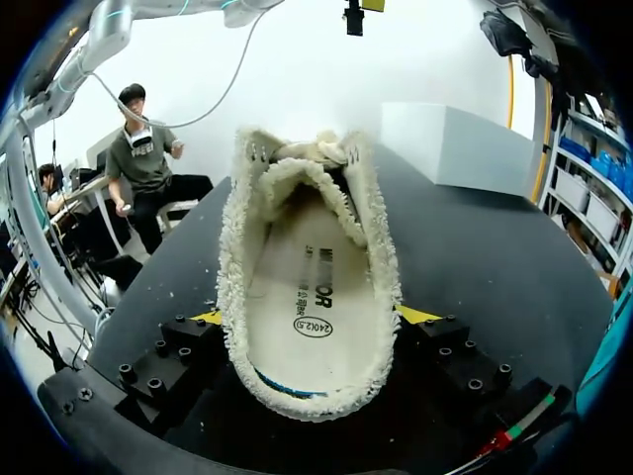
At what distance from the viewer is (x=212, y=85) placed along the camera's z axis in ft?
3.681

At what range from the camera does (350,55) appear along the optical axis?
1040 mm

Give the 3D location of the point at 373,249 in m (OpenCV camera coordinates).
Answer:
(0.025, 0.007, 0.091)

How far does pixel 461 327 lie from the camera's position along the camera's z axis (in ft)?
0.204

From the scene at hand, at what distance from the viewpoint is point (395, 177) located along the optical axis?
0.336m

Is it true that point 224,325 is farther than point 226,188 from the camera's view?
No

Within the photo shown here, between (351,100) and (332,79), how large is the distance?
203mm

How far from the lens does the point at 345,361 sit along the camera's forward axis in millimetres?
71

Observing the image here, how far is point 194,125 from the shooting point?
4.243 ft

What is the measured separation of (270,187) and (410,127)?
0.417 meters

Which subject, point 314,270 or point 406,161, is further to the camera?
point 406,161

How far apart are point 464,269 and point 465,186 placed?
0.827ft

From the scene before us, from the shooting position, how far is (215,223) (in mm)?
219

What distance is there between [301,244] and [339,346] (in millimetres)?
71

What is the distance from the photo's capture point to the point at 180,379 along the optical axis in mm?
44

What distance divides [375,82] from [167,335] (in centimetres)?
161.6

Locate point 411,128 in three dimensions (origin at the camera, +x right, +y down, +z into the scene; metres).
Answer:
(0.205, -0.231, 0.381)

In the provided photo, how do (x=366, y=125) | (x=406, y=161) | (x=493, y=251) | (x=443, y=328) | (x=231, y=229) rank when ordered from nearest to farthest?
(x=443, y=328), (x=231, y=229), (x=493, y=251), (x=406, y=161), (x=366, y=125)

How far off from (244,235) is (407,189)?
0.890 ft

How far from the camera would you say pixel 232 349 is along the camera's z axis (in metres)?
0.064

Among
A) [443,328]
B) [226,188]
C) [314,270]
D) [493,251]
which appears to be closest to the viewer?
[443,328]

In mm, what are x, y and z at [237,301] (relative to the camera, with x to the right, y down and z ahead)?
(-32, 27, 77)
